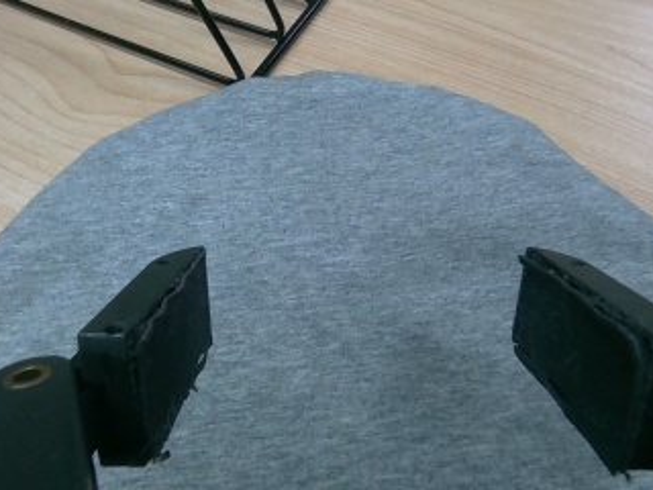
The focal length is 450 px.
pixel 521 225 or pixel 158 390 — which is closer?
pixel 158 390

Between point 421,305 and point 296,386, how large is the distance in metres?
0.045

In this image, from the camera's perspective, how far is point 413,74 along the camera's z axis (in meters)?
0.189

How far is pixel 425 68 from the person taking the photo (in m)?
0.191

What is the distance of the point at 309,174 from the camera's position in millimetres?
159

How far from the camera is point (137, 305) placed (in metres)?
0.071

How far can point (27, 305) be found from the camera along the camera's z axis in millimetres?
135

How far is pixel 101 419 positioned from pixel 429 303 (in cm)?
9.7

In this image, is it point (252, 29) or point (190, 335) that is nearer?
point (190, 335)

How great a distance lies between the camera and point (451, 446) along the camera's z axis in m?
0.119

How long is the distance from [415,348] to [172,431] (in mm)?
72

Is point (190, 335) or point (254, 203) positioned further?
point (254, 203)

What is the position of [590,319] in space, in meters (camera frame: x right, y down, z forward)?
(0.043, 0.012, 0.073)

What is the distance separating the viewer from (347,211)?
0.152 m

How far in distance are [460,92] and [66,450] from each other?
0.182 metres

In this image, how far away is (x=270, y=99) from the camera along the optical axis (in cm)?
17.0

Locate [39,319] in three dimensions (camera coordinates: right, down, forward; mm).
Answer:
(-87, 23, 133)

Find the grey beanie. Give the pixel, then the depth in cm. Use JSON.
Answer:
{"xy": [352, 235], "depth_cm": 14.7}
